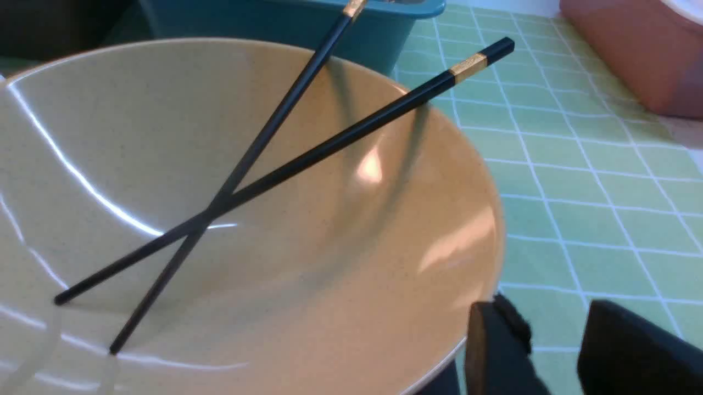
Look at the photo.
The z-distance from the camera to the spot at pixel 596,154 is 373 mm.
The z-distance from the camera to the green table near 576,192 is 338 mm.
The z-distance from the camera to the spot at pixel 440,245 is 207 mm.
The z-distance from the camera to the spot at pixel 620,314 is 109 mm.
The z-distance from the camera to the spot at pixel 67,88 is 225 mm.
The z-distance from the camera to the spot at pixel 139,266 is 231 mm.
